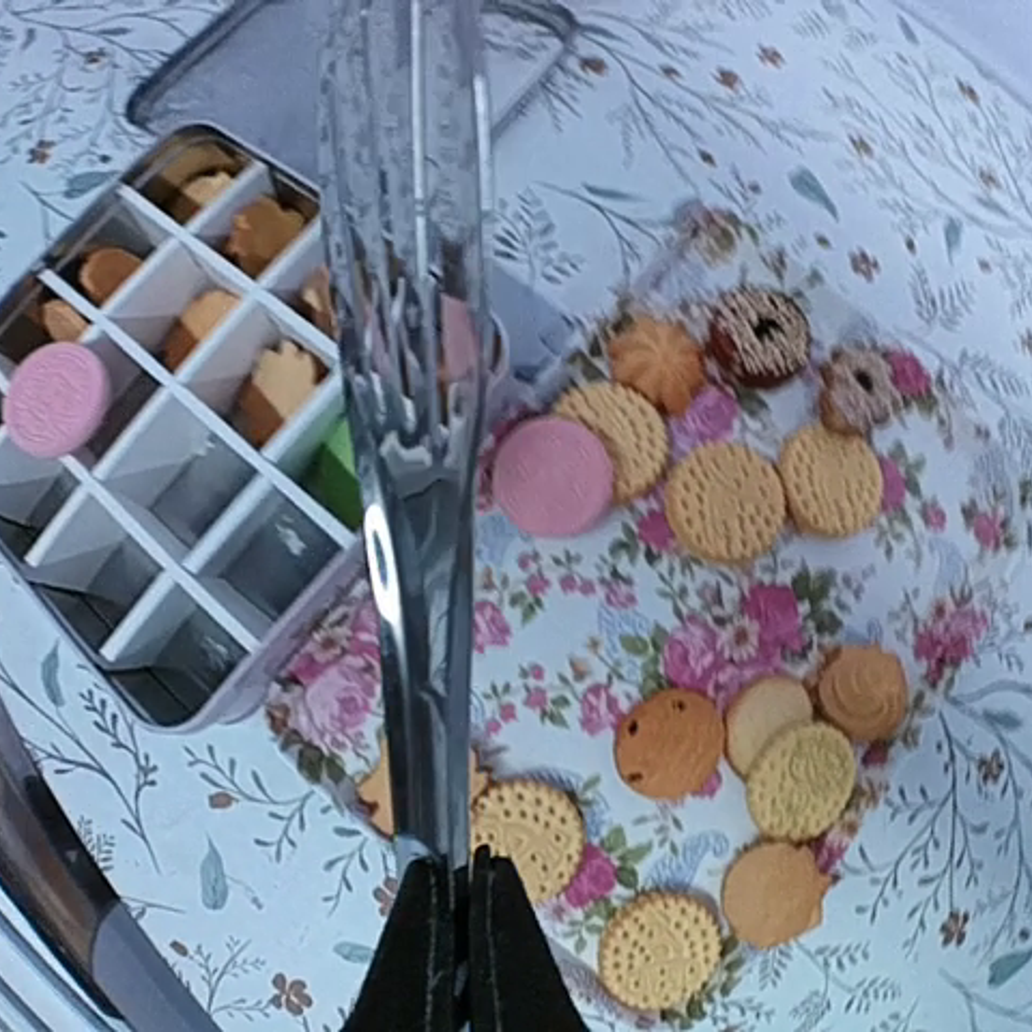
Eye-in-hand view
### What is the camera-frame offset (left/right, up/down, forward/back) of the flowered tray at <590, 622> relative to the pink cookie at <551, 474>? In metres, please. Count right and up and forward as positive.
[0.015, -0.055, 0.004]

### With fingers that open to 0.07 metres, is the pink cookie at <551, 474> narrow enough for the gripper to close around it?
Yes.

